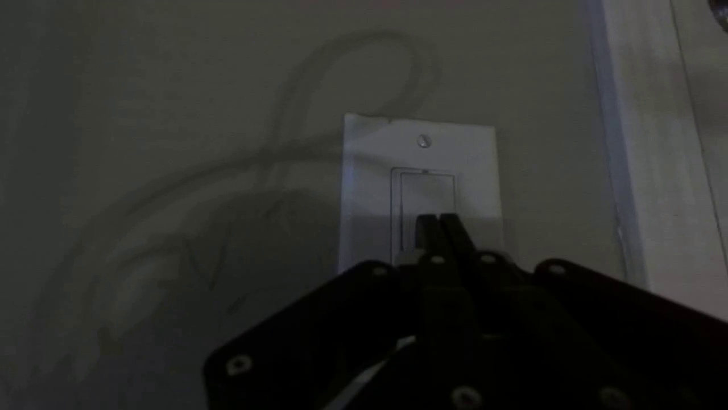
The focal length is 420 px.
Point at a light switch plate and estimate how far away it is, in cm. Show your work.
Position in the image: (395, 148)
Endpoints: (341, 192), (499, 199)
Size in pixels = √((499 - 341)² + (199 - 192)²) = 158 px
Actual size ≈ 8.1 cm
Distance from the camera = focal length · actual size / size in pixels = 420 · 8.1 / 158 = 21.5 cm
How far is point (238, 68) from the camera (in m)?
0.21
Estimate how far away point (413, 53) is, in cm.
23.0
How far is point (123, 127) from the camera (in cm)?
19.4
